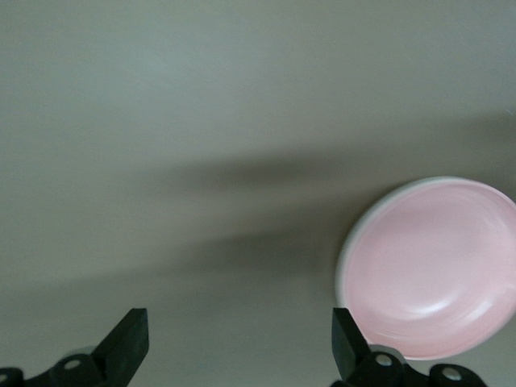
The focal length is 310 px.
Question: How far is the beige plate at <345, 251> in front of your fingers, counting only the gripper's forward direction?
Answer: Approximately 5.6 in.

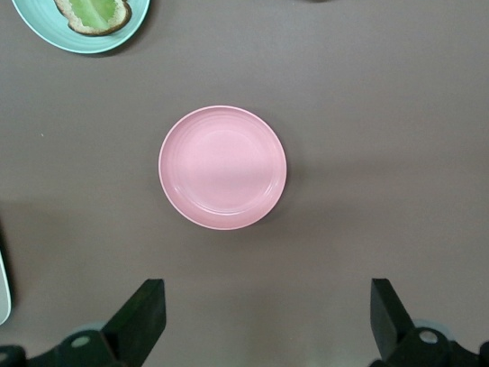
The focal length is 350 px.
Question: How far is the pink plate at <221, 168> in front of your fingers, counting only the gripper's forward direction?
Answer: Approximately 15.7 in.

